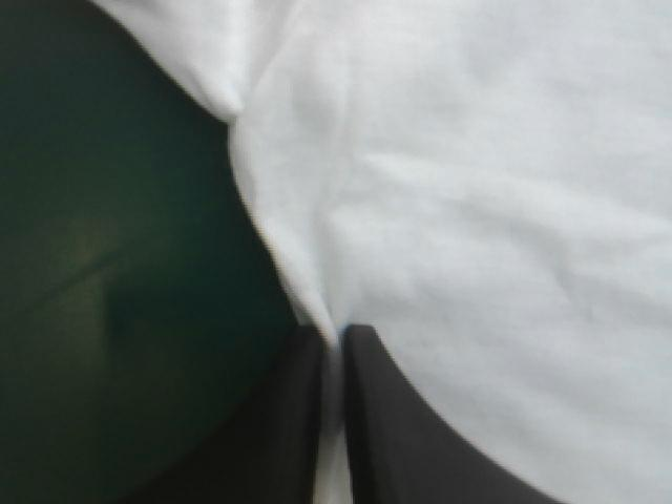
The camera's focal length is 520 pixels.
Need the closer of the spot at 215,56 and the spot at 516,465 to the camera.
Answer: spot at 215,56
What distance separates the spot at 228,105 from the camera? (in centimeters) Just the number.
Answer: 10.6
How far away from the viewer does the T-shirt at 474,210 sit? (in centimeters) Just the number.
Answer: 11.7
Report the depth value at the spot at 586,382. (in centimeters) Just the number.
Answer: 12.3
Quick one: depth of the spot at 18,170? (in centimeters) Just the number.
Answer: 10.9
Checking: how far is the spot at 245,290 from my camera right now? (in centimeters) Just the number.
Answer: 11.7
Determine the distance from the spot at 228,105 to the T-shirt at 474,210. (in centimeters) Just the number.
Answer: 5.8
